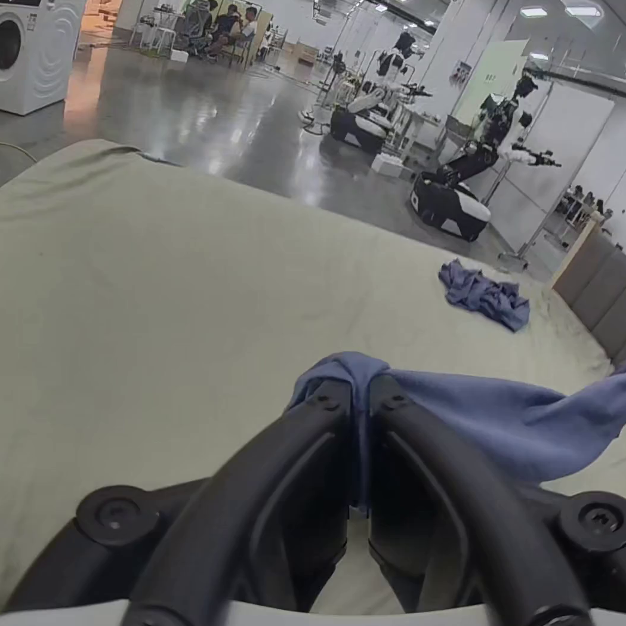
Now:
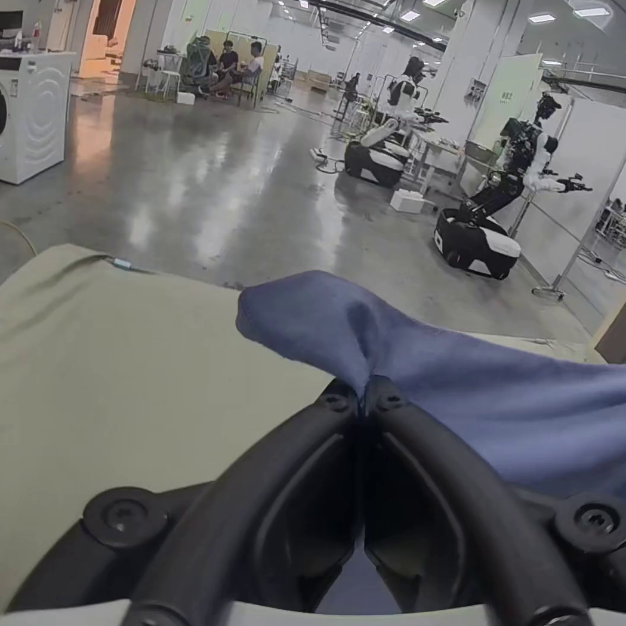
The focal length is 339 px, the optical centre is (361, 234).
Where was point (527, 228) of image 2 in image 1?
[499, 200]
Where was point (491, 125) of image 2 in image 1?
[472, 103]
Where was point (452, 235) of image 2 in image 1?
[427, 194]
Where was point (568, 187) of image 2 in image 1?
[539, 160]
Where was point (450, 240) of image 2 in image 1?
[425, 199]
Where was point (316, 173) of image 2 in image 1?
[303, 132]
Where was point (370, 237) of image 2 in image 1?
[352, 192]
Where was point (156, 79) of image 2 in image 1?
[151, 36]
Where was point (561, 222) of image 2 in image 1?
[531, 196]
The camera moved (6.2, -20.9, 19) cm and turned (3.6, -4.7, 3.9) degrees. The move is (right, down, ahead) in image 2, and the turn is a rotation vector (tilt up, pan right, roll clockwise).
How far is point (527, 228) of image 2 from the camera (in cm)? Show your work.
In image 1: (499, 200)
Lens distortion: too large to triangulate
Depth ≈ 331.4 cm
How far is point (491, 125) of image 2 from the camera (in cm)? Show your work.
In image 1: (472, 103)
Lens distortion: too large to triangulate
Depth ≈ 391.5 cm
